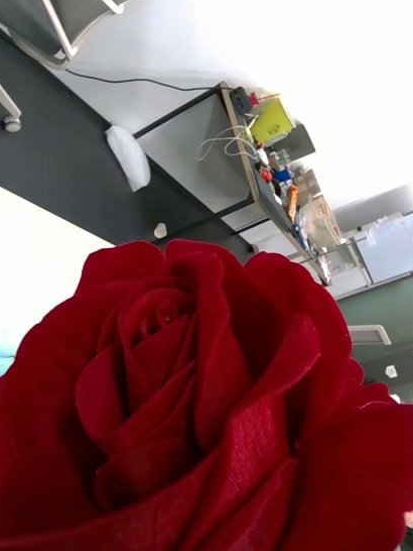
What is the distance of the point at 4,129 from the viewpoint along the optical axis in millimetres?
1503

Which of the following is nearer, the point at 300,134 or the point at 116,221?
the point at 116,221

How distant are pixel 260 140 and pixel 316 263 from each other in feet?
3.25

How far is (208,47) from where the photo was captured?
1.89 meters

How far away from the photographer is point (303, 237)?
8.632 feet

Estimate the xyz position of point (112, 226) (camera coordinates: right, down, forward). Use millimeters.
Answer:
(-467, -245, 1959)

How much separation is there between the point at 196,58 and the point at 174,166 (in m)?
0.84

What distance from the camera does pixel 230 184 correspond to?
116.77 inches

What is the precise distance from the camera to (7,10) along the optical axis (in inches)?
40.30

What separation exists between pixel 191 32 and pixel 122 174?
820mm

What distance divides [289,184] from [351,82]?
67.0 cm

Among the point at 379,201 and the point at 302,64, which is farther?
the point at 379,201

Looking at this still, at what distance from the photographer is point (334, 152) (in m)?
2.80

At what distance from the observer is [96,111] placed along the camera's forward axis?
2.19 metres

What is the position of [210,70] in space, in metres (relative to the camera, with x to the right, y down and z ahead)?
(0.018, -1.070, 2.010)

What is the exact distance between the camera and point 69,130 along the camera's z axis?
1.91m

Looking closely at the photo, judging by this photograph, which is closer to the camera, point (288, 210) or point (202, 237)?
point (288, 210)
